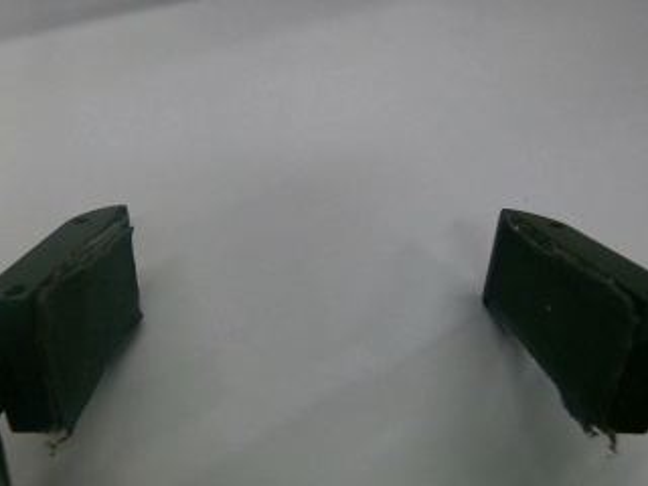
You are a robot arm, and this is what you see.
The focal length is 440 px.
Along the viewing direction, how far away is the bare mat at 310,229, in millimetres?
That's 118 mm.
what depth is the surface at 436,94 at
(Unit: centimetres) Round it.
The depth is 15 cm.
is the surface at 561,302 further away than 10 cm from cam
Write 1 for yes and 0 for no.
0
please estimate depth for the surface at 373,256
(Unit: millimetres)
Around 115 mm.
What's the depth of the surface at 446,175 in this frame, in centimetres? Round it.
Roughly 13 cm.
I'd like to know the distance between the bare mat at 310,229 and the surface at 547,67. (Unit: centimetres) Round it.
~12 cm
